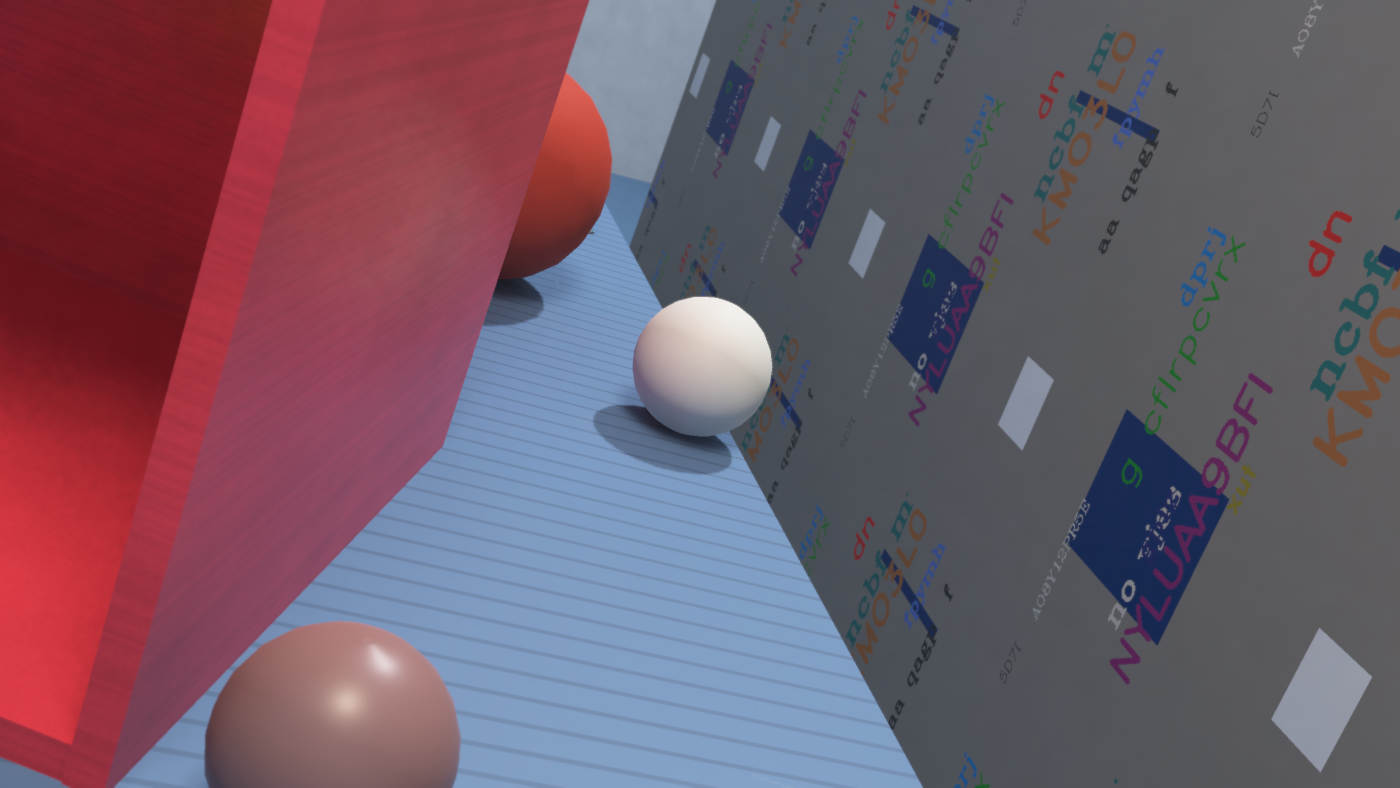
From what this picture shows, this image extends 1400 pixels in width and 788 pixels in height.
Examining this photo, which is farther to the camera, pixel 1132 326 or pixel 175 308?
pixel 1132 326

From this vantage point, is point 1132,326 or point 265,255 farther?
point 1132,326

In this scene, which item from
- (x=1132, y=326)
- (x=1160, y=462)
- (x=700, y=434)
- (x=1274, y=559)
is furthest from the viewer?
(x=1132, y=326)

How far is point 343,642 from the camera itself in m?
0.23

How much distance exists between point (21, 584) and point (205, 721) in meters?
0.04

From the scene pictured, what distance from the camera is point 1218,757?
2.279ft

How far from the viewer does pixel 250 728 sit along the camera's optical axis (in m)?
0.22

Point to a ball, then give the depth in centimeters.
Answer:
(702, 366), 45.2 centimeters

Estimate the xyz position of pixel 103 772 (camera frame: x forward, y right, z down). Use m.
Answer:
(0.237, -0.086, 0.054)

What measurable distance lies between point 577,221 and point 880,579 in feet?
1.85

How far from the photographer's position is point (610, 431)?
0.46m

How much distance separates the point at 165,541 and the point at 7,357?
14.6 centimetres

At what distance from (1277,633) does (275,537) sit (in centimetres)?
51.2

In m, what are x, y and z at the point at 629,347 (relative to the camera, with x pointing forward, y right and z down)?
(0.535, -0.023, -0.015)

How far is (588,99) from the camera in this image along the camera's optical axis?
0.53 meters

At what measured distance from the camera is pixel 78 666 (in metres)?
0.26

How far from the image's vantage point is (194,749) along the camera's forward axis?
25.7 cm

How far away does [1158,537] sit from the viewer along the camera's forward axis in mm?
774
